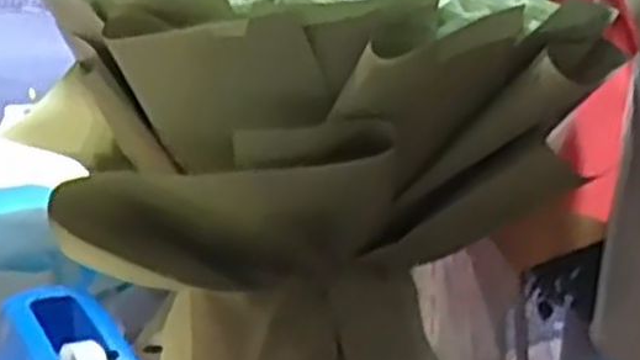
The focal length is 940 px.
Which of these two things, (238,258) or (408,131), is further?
(238,258)

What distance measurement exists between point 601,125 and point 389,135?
803 mm

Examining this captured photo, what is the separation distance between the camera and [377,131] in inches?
25.46

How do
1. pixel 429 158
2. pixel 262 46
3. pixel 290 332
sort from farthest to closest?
pixel 290 332, pixel 429 158, pixel 262 46

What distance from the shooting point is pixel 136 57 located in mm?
643

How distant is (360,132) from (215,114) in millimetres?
110

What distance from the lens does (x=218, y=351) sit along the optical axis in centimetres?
82.8

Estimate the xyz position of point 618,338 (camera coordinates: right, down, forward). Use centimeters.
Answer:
(24.3, 12.9, 81.2)

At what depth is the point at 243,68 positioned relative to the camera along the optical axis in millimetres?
641

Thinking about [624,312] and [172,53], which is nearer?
[172,53]

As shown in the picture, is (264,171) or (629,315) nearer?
(264,171)

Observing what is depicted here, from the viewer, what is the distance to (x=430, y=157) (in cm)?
69.8

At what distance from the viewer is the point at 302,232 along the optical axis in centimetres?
69.4

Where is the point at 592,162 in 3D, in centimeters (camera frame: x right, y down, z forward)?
(39.6, -2.8, 142.7)

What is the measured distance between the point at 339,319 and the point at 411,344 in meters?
0.09

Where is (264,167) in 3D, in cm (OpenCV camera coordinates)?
(-3.8, -0.9, 64.9)

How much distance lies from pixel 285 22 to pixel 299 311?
0.27 meters

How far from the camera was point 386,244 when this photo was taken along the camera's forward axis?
2.534ft

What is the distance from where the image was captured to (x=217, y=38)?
625 millimetres

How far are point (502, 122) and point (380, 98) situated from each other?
0.364 ft

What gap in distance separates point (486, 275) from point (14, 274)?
2.678 ft

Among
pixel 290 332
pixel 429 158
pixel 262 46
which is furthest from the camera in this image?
pixel 290 332

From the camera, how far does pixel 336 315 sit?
809 mm
